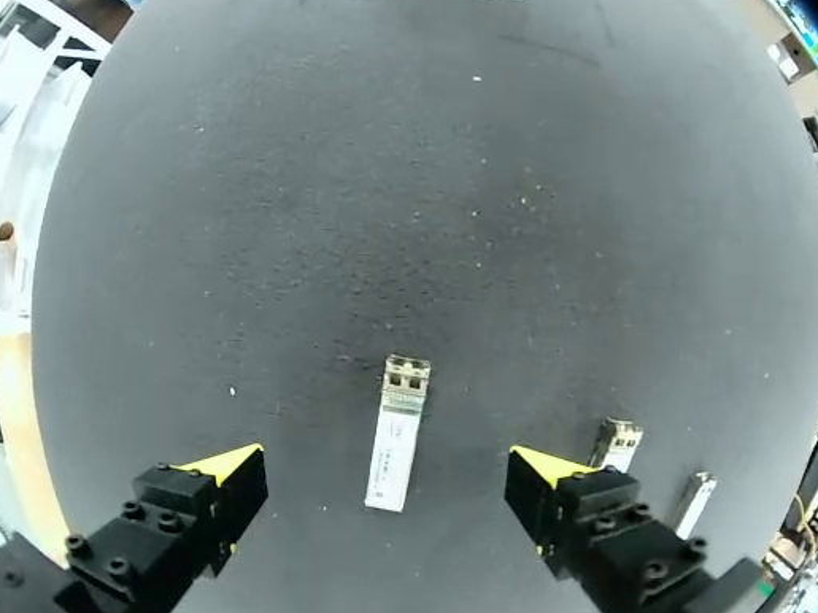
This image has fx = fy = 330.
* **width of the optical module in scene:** 1.4 cm
